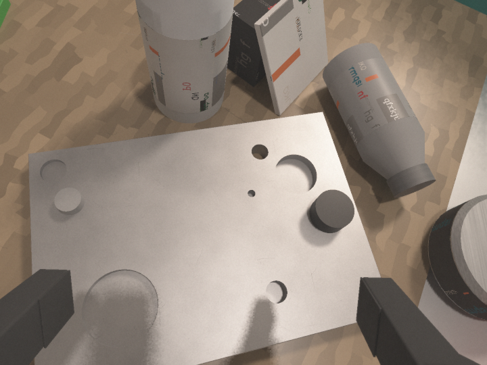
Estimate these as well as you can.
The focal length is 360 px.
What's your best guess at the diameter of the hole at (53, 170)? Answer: Approx. 17mm.
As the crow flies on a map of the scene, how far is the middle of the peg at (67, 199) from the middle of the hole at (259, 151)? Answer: Approx. 134mm.
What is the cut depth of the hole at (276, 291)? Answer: Approx. 10mm.
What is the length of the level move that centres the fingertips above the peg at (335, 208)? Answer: Approx. 105mm.
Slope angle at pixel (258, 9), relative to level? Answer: Approx. 0°.
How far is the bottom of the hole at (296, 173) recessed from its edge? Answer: Approx. 8mm.
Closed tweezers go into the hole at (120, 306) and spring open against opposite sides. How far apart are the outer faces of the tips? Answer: Approx. 45mm.
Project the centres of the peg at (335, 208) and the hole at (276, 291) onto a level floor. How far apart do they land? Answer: Approx. 66mm.
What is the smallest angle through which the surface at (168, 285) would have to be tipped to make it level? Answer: Approx. 0°.
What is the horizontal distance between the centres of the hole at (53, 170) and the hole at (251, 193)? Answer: Approx. 135mm.
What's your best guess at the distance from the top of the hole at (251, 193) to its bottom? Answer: Approx. 8mm.
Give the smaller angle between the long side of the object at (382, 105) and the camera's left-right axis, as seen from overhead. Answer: Approx. 71°.
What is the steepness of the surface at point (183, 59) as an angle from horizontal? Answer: Approx. 90°.
